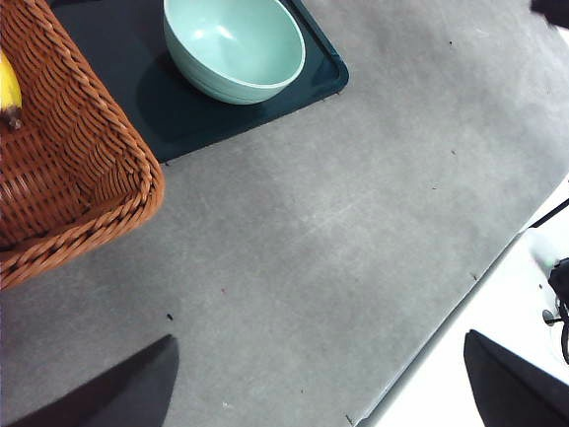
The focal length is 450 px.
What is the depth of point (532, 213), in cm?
58.8
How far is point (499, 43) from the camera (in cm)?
72.4
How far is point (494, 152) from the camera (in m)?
0.599
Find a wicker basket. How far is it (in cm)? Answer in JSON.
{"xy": [82, 181], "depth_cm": 30.3}
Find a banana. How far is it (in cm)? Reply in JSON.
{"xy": [10, 86], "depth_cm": 27.2}
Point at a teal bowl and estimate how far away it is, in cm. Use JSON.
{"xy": [238, 49], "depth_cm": 43.2}
